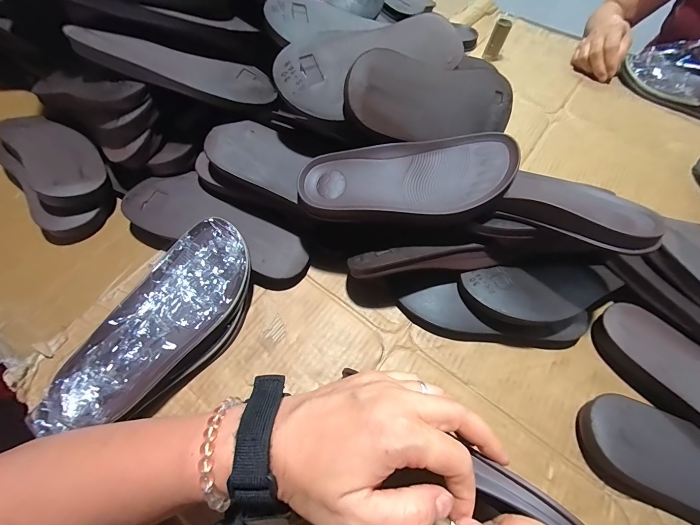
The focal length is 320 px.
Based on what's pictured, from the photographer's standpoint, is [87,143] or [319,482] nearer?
[319,482]

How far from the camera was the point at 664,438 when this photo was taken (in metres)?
0.274

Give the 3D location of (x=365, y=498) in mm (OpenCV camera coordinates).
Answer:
(7, 118, 158)

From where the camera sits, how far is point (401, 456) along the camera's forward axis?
16.6cm

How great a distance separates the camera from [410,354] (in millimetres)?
321

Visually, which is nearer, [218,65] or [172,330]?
[172,330]

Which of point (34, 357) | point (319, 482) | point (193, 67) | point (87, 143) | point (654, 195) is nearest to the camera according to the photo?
point (319, 482)

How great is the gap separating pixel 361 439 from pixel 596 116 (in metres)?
0.640

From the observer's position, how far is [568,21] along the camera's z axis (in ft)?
3.762

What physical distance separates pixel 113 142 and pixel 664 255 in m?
0.589

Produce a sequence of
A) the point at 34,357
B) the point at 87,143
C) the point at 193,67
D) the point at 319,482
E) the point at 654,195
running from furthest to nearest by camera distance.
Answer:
the point at 654,195
the point at 87,143
the point at 193,67
the point at 34,357
the point at 319,482

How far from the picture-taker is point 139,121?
0.326m

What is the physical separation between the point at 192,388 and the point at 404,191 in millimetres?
273

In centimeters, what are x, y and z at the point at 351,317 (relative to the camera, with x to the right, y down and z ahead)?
(0.0, 5.8, 33.3)

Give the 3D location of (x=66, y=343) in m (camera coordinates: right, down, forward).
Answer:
(-0.270, 0.077, 0.293)

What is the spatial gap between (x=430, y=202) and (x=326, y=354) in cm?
17.9

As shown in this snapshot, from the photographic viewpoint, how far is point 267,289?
34.7 centimetres

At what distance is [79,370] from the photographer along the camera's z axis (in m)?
0.250

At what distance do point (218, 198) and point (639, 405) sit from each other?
0.455 m

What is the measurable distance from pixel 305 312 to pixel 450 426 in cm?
18.5

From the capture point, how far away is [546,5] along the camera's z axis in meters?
1.158

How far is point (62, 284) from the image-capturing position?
320 millimetres

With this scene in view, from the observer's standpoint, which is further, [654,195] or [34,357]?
[654,195]
